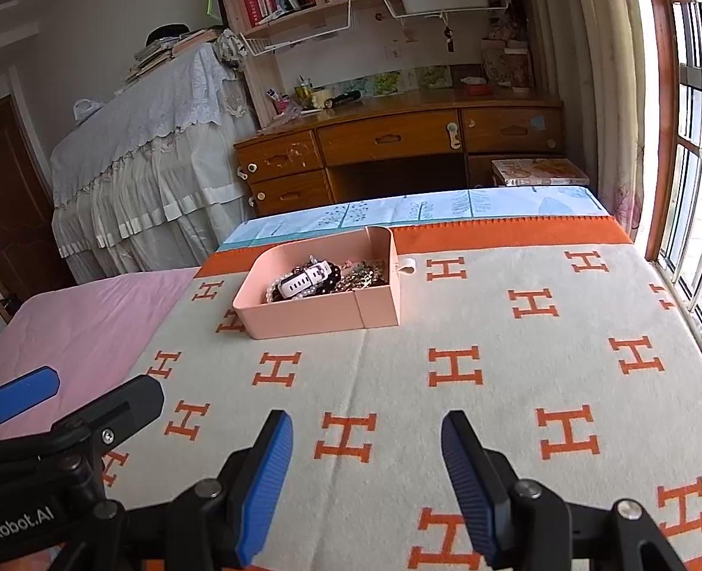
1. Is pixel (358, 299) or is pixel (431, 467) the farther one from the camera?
Pixel (358, 299).
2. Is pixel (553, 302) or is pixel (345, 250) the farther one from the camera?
Pixel (345, 250).
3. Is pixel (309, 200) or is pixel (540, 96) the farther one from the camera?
Pixel (309, 200).
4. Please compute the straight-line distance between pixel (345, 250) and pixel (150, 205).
1354 millimeters.
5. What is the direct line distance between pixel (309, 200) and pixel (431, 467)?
1249 millimeters.
